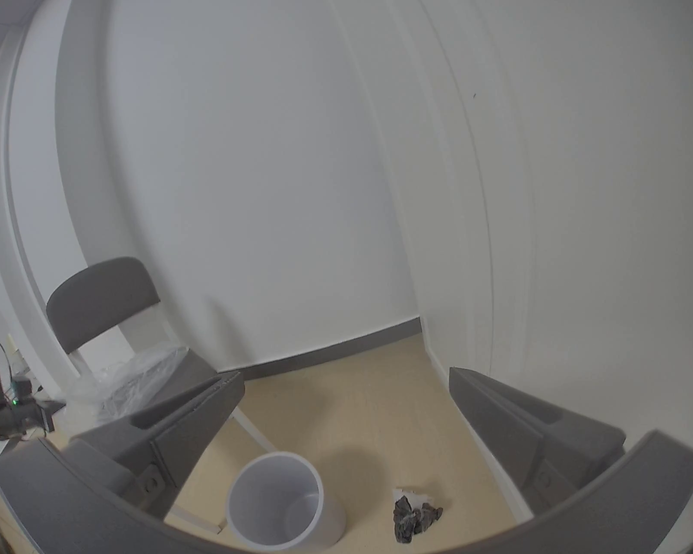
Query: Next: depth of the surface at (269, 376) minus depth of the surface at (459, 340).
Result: About 60.3 cm.
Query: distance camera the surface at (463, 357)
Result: About 43.9 cm.
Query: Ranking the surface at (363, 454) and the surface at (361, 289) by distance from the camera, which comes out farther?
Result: The surface at (361, 289).
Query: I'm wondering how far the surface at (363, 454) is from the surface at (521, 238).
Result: About 72.5 cm.
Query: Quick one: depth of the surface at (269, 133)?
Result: About 66.9 cm.
